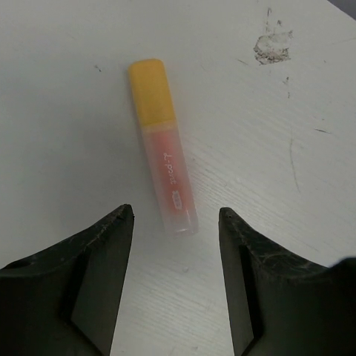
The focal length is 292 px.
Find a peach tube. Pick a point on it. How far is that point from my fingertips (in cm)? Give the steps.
Where the fingertips would meet: at (174, 213), depth ≈ 14.9 cm
Peach tube: at (171, 185), depth ≈ 19.6 cm
Forward = object depth − fingertip depth = 19.6 − 14.9 = 4.7 cm
Right of the fingertips ≈ -0.4 cm
Down from the fingertips ≈ -1.3 cm
Distance = √(forward² + right² + down²) = √(4.7² + (-0.4)² + (-1.3)²) = 4.9 cm
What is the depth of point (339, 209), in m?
0.22
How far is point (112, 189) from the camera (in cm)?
20.1
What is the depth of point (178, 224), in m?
0.20
